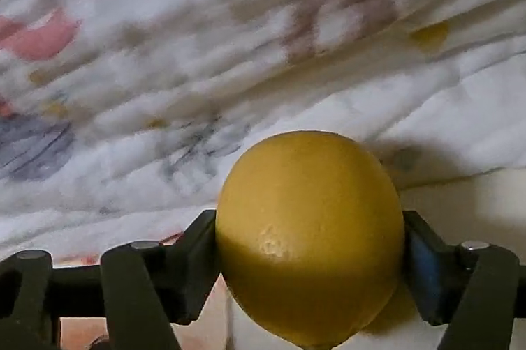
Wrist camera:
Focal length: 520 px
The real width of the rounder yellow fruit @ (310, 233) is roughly 4.9 cm.
